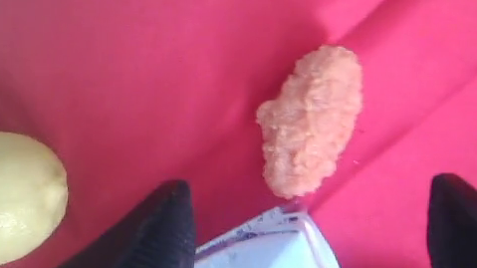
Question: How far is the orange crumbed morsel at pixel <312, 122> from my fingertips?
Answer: Around 3.7 in

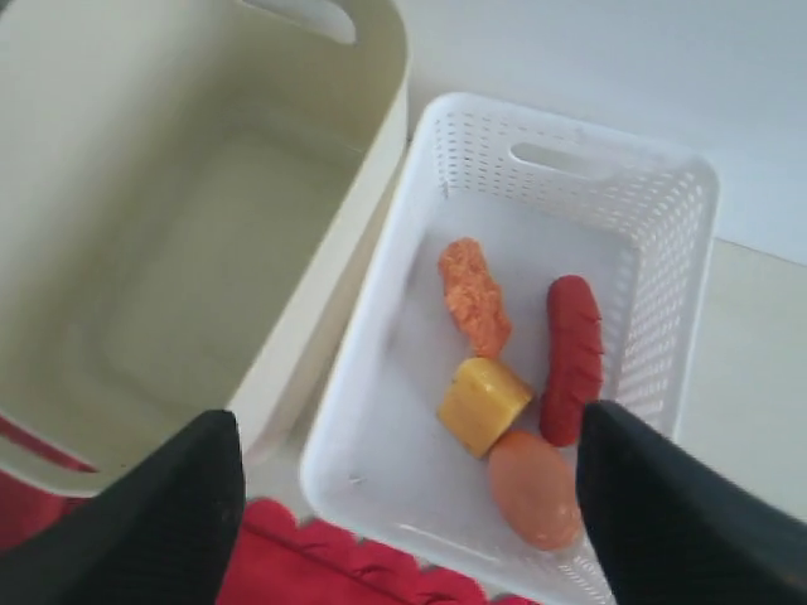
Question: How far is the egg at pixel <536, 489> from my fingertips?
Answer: Around 8.2 in

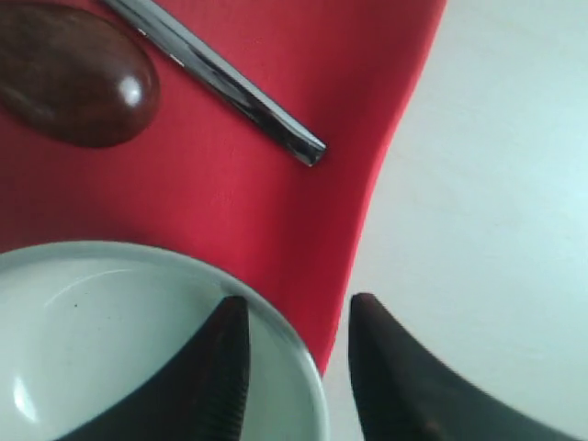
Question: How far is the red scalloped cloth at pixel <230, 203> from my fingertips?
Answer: Around 2.4 in

